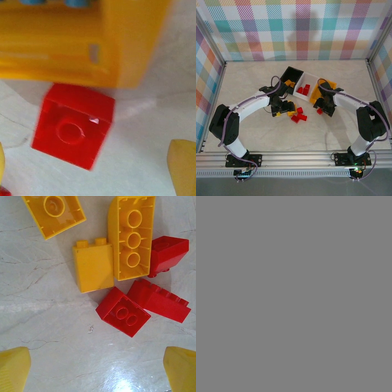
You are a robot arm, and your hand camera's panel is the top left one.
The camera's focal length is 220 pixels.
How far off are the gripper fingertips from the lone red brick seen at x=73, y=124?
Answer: 1.3 cm
